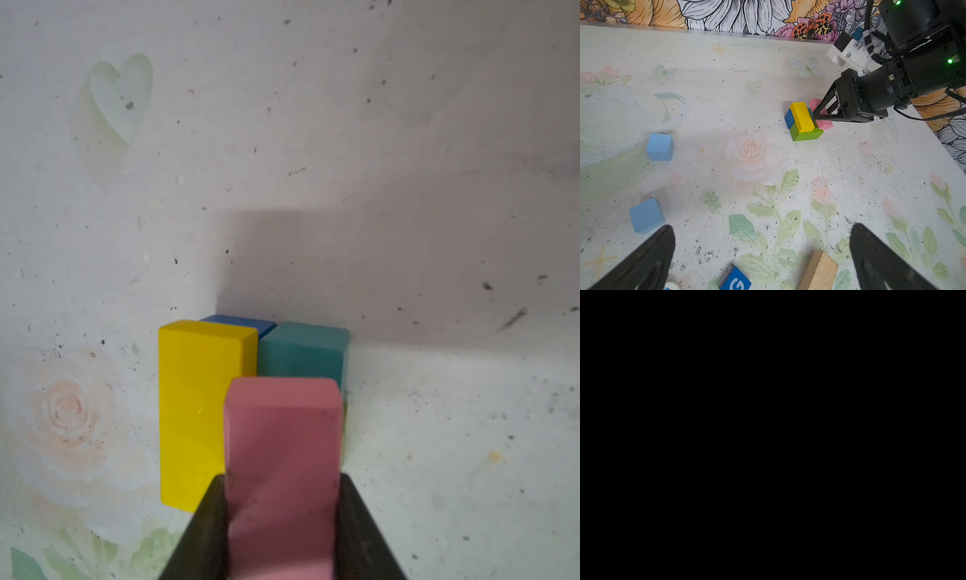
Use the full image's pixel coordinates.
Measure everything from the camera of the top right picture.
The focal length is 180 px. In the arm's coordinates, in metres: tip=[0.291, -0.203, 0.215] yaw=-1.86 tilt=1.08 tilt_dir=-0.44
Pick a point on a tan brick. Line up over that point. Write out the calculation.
Tan brick: pixel (817, 274)
Spot straight below the gripper: (723, 254)
Error right in the picture ~ 0.127 m
Error up in the picture ~ -0.024 m
Picture right, in the arm's axes = (cos(yaw), sin(yaw)) = (cos(-1.86), sin(-1.86)) = (-0.285, -0.958)
Picture up, in the arm's axes = (-sin(yaw), cos(yaw)) = (0.958, -0.285)
Move = error right * picture right + error up * picture up = 0.127 * (-0.285, -0.958) + (-0.024) * (0.958, -0.285) = (-0.059, -0.115) m
New position = tip + move = (0.291, -0.203) + (-0.059, -0.115) = (0.232, -0.318) m
Distance to move = sqrt((-0.059)**2 + (-0.115)**2) = 0.129 m
Already lined up (within 0.02 m)? 0.129 >= 0.02, so no
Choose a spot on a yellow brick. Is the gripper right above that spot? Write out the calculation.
Yellow brick: pixel (802, 116)
Spot straight below the gripper: (723, 254)
Error right in the picture ~ 0.126 m
Error up in the picture ~ 0.218 m
Picture right, in the arm's axes = (cos(yaw), sin(yaw)) = (cos(-1.86), sin(-1.86)) = (-0.285, -0.958)
Picture up, in the arm's axes = (-sin(yaw), cos(yaw)) = (0.958, -0.285)
Move = error right * picture right + error up * picture up = 0.126 * (-0.285, -0.958) + 0.218 * (0.958, -0.285) = (0.173, -0.183) m
New position = tip + move = (0.291, -0.203) + (0.173, -0.183) = (0.464, -0.386) m
Distance to move = sqrt(0.173**2 + (-0.183)**2) = 0.252 m
Lined up (within 0.02 m)? 0.252 >= 0.02, so no
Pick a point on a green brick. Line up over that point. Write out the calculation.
Green brick: pixel (804, 134)
Spot straight below the gripper: (723, 254)
Error right in the picture ~ 0.137 m
Error up in the picture ~ 0.190 m
Picture right, in the arm's axes = (cos(yaw), sin(yaw)) = (cos(-1.86), sin(-1.86)) = (-0.285, -0.958)
Picture up, in the arm's axes = (-sin(yaw), cos(yaw)) = (0.958, -0.285)
Move = error right * picture right + error up * picture up = 0.137 * (-0.285, -0.958) + 0.190 * (0.958, -0.285) = (0.143, -0.185) m
New position = tip + move = (0.291, -0.203) + (0.143, -0.185) = (0.434, -0.388) m
Distance to move = sqrt(0.143**2 + (-0.185)**2) = 0.234 m
Already lined up (within 0.02 m)? 0.234 >= 0.02, so no
